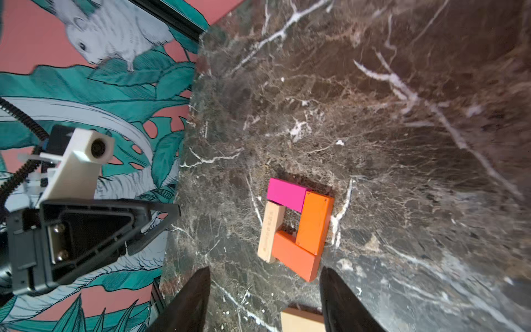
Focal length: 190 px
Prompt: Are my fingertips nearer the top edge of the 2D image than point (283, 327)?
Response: Yes.

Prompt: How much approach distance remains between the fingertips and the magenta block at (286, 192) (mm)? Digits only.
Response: 139

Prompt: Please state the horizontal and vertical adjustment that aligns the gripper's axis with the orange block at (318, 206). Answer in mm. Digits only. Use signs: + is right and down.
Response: (+60, +38)

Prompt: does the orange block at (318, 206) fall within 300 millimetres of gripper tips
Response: Yes.

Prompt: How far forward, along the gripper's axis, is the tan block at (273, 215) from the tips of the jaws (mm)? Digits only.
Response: 137

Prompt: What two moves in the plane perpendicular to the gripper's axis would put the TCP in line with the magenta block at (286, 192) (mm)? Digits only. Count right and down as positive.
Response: (+29, +43)

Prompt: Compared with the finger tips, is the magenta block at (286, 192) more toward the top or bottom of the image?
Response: Top.

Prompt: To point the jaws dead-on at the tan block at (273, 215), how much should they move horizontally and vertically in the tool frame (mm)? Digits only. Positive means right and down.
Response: (+13, +74)

